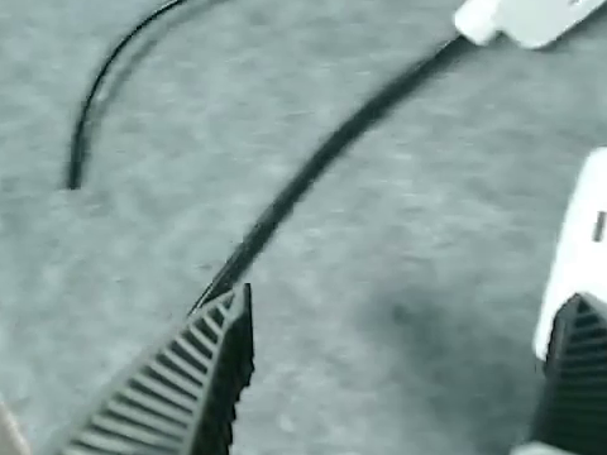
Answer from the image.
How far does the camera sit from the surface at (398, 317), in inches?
The surface at (398, 317) sits about 7.6in away.
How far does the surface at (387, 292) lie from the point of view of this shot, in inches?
That's 7.7in.
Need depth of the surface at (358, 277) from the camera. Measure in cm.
I'd estimate 20.1cm.
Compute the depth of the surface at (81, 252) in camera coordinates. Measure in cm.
The camera is 26.2cm from the surface at (81, 252).
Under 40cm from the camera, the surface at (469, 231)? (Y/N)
Y.
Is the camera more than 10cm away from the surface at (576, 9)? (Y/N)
Y.
